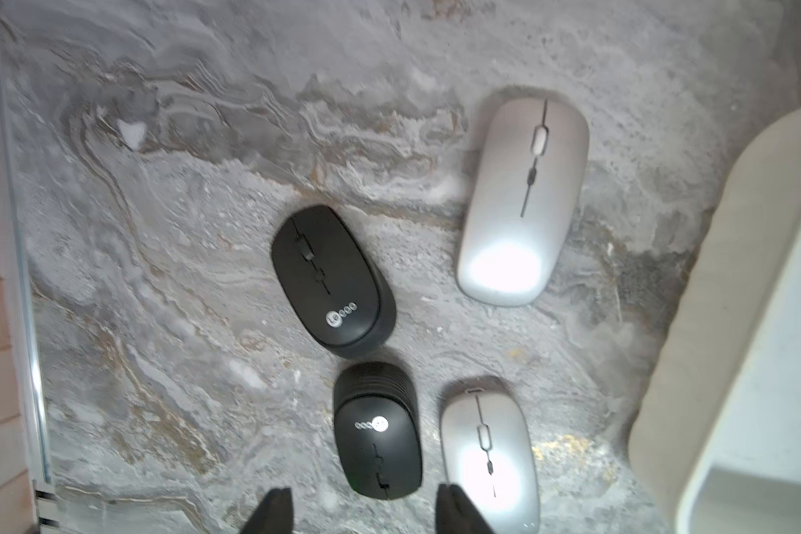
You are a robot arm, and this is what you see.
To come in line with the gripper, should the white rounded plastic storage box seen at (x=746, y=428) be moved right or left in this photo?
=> left
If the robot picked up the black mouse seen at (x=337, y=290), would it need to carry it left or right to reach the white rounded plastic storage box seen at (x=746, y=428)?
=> right
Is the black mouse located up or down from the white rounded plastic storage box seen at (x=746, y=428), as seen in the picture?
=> up
